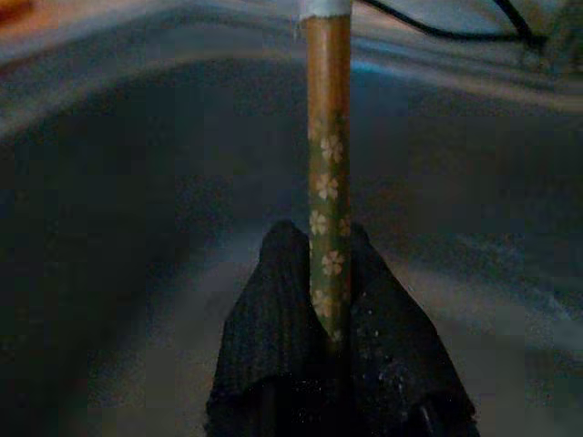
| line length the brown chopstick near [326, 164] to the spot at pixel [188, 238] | 18.4 centimeters |
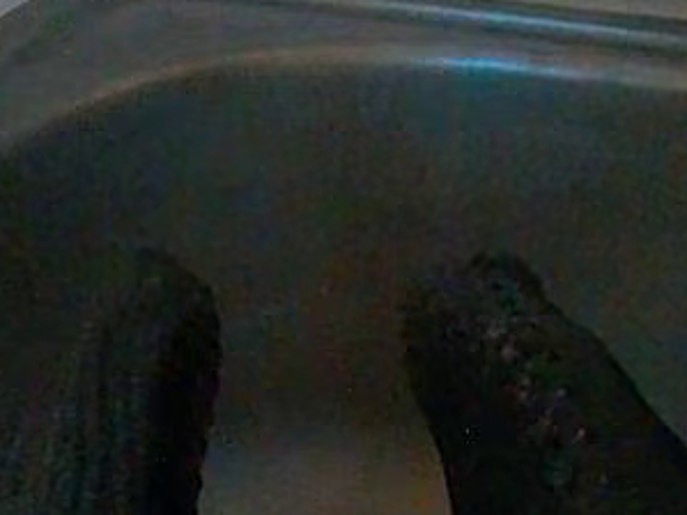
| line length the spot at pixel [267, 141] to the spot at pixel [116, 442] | 18.9 centimeters |
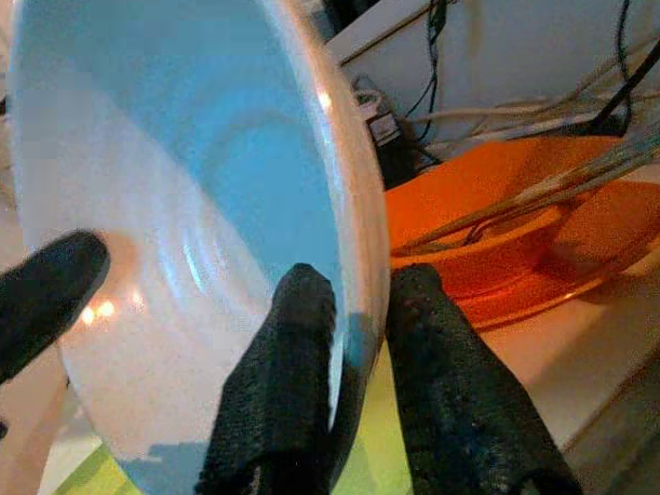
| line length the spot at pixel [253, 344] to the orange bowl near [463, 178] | 31.4 centimeters |
